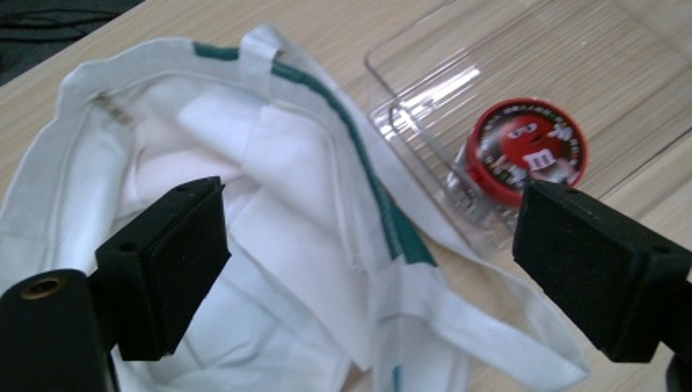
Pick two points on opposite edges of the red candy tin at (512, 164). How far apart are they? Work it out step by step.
Physical size ≈ 6.7 cm
Edge pixels: (484, 193), (565, 112)
Apparent size = √((565 - 484)² + (193 - 112)²) = 115 px
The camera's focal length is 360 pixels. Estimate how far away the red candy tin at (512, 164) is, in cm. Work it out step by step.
Depth = focal length × physical size / apparent size = 360 × 6.7 / 115 = 21.0 cm
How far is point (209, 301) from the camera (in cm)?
26.6
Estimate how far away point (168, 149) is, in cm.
28.2
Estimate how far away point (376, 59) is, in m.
0.322
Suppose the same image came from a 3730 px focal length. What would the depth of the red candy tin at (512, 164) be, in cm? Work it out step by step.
Depth = focal length × physical size / apparent size = 3730 × 6.7 / 115 = 217.3 cm
